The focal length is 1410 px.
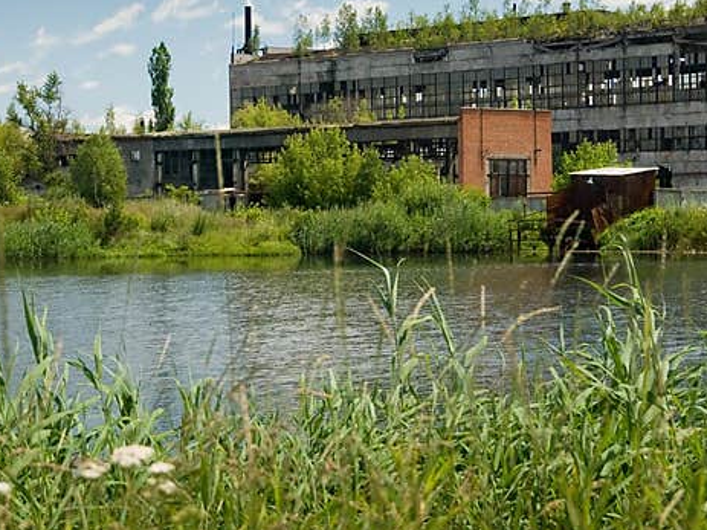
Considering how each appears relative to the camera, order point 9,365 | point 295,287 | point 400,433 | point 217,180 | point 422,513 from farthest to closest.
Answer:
point 217,180 → point 295,287 → point 400,433 → point 9,365 → point 422,513

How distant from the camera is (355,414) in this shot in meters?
7.15

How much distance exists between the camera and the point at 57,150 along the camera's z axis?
224ft

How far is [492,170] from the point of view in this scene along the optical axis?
56153 millimetres

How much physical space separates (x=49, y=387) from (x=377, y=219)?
39.9 metres

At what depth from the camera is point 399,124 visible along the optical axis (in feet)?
190

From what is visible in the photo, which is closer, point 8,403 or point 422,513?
point 422,513

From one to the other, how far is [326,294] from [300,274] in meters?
7.82

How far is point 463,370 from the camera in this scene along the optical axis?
254 inches

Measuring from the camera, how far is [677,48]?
6161 centimetres

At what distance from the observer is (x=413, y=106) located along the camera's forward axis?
7176 cm

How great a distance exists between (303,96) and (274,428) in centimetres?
7230

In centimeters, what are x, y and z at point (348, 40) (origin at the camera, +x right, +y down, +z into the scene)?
(-25, -1219, 7616)

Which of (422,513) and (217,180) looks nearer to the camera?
(422,513)

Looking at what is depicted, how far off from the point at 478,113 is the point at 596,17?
1359cm

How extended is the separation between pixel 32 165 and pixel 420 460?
62.7 metres

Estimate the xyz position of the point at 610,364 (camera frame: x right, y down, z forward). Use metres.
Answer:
(1.34, 0.52, 7.32)

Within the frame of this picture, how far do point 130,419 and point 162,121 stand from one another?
234 feet

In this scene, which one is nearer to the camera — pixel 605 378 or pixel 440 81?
pixel 605 378

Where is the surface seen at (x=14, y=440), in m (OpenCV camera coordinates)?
(-1.44, 0.74, 5.98)

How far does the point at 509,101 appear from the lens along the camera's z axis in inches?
2662

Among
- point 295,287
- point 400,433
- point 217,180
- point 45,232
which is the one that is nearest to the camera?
point 400,433

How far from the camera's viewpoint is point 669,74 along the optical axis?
6178 centimetres
